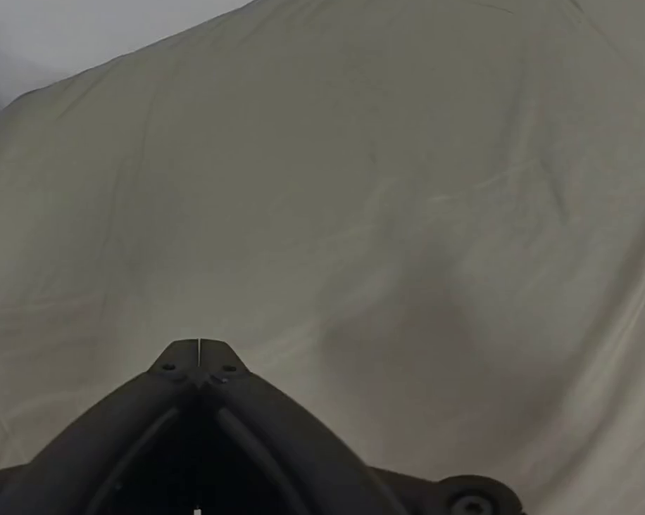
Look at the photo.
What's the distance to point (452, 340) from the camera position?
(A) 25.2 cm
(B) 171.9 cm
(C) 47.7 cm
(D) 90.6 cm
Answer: A
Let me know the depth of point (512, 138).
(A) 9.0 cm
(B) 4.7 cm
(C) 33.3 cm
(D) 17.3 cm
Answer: C
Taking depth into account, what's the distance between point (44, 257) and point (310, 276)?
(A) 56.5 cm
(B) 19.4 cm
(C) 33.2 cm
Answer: C
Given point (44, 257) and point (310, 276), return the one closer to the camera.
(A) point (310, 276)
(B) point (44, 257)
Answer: A
